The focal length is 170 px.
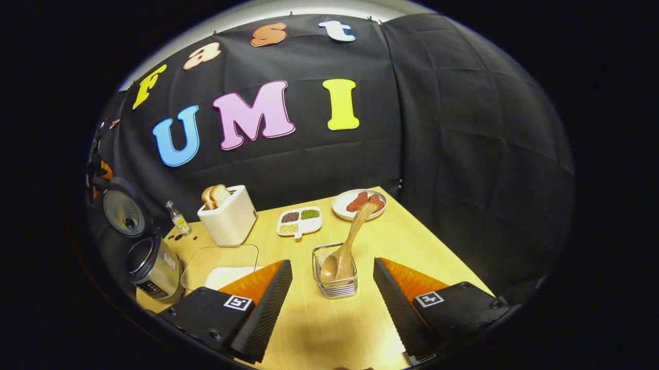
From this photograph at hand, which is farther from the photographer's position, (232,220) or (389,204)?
(389,204)

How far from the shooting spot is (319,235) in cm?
48.3

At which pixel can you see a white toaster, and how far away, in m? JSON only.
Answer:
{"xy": [227, 220], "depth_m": 0.433}

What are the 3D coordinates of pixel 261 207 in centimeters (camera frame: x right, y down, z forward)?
(-34.7, 10.4, 76.9)

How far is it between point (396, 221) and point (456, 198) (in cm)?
45.3

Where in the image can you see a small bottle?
[178, 217]

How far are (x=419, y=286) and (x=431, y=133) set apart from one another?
856 millimetres

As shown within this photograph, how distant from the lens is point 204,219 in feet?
1.323

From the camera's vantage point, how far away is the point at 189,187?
61.5 cm

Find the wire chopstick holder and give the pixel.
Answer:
(335, 288)

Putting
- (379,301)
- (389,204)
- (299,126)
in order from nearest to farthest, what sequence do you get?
(379,301), (389,204), (299,126)

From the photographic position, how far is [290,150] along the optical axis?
716mm

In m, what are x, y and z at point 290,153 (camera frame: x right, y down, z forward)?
(-0.183, -0.185, 0.720)

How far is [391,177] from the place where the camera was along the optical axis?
92.6cm

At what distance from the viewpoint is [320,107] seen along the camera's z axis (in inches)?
26.95

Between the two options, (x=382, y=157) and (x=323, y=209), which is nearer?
(x=323, y=209)

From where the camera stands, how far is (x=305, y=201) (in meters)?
0.820

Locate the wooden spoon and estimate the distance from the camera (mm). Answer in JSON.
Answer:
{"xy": [346, 249], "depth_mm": 271}

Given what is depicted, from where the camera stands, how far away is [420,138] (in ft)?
2.460

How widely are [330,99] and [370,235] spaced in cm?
68.9

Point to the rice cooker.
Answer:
(153, 268)

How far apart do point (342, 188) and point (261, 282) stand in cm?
77.5
